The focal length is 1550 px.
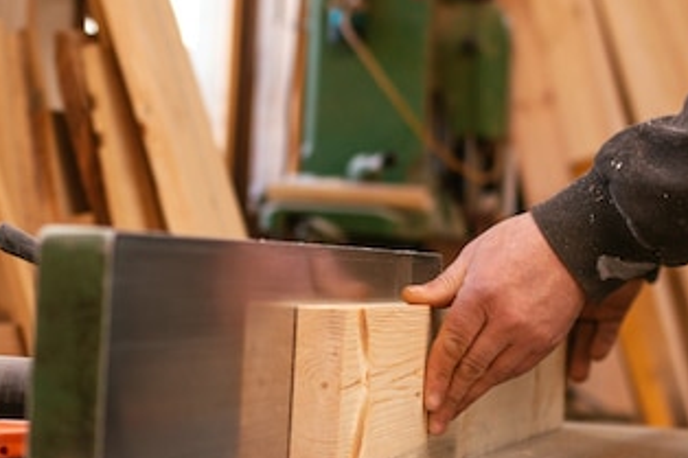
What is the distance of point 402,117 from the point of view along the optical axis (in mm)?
4703

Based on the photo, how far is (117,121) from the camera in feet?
9.94

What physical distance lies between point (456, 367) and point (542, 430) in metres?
0.58

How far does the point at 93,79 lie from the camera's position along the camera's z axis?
3.00 m

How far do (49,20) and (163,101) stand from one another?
55 centimetres

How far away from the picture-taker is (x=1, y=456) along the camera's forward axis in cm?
128

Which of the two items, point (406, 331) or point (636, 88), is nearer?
point (406, 331)

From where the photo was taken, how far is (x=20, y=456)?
1.27m

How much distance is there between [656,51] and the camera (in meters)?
4.89

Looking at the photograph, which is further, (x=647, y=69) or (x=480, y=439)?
(x=647, y=69)

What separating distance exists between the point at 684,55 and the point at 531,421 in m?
3.06

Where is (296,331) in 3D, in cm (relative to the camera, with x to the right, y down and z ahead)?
(-4, 9, 131)

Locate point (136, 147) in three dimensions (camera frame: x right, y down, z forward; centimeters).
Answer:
(-41, -16, 307)

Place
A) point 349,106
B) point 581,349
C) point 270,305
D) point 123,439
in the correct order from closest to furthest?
point 123,439 → point 270,305 → point 581,349 → point 349,106

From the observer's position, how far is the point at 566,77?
5080mm

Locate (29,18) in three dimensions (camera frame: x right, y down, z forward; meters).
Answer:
(-0.65, -0.44, 3.22)

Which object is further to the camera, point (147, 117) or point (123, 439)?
point (147, 117)

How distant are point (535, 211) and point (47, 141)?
1.76 meters

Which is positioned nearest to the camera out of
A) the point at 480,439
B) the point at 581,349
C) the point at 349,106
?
the point at 480,439

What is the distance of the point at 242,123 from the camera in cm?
520

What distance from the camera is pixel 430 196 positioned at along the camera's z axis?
4596 mm

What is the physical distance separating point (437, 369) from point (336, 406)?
23cm

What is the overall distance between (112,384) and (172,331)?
86 mm
